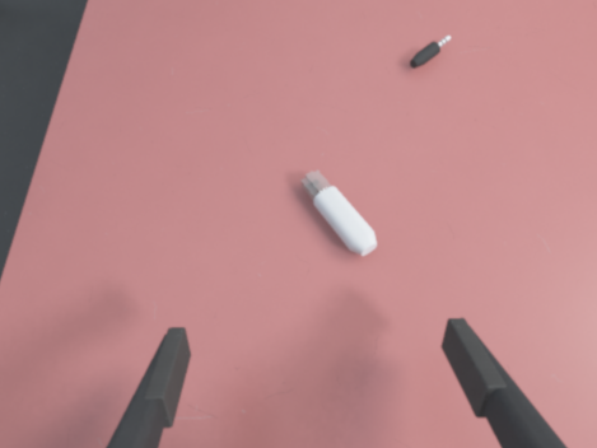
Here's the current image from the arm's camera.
Distance from the fingertips to the spot at pixel (405, 158): 12.3cm.
The gap from the gripper tips to the plug at (428, 52) is around 20.3cm.
Between the plug at (339, 214) and the spot at pixel (348, 313), the end effector is closest to the spot at pixel (348, 313).
The distance from the fingertips to the spot at pixel (449, 225) is 9.6cm.
